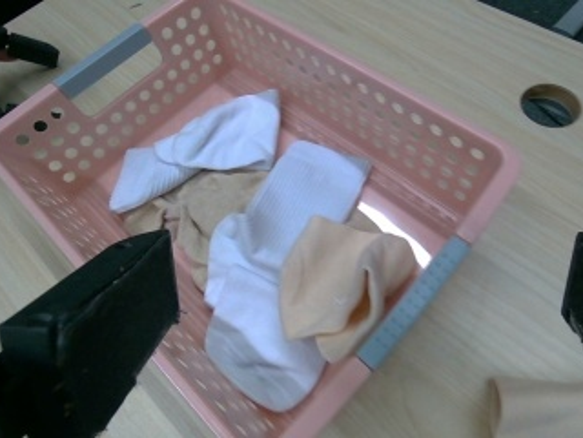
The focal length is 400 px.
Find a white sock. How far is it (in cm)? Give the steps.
Location: (226, 141)
Edge pixels: (120, 172), (277, 126)
Apparent span = √((277 - 120)² + (172 - 126)²) = 164 px
Physical span ≈ 13.6 cm
Distance = focal length × physical span / apparent span = 400 × 13.6 / 164 = 33.2 cm
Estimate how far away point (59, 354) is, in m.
0.054
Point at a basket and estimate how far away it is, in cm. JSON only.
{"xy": [226, 53], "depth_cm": 37.0}
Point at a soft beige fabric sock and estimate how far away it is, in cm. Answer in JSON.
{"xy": [327, 271], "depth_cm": 25.6}
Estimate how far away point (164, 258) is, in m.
0.082
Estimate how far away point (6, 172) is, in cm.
25.1
